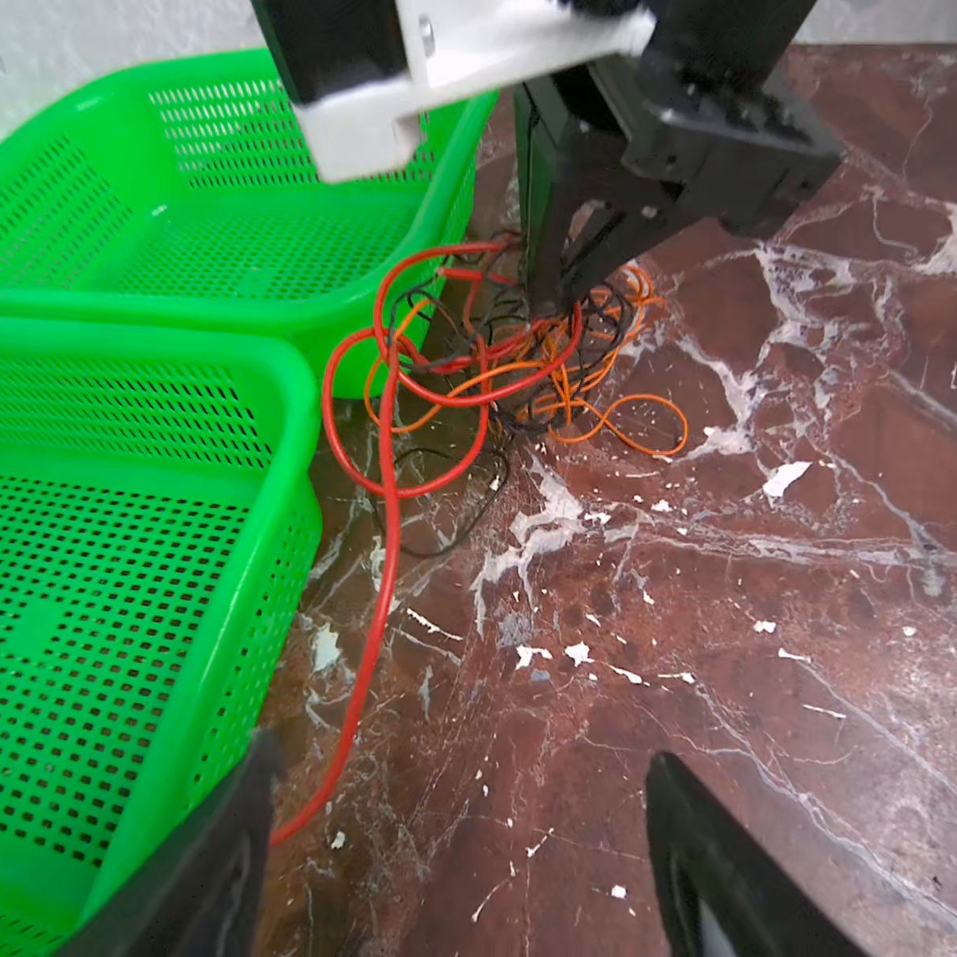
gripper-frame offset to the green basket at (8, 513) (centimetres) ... 29 to the left, 9 down, 24 forward
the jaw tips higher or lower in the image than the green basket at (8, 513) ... lower
